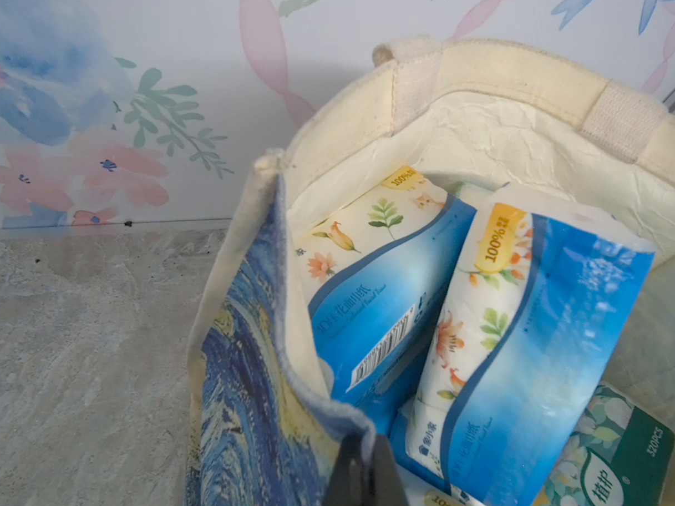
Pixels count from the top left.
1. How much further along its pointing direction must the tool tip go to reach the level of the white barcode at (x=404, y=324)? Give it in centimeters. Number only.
8.4
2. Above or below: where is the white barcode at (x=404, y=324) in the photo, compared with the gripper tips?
above
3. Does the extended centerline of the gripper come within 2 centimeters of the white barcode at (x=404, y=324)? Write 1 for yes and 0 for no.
0
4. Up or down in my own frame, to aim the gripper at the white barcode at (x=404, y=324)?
down
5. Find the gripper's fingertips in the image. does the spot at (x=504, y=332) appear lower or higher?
higher
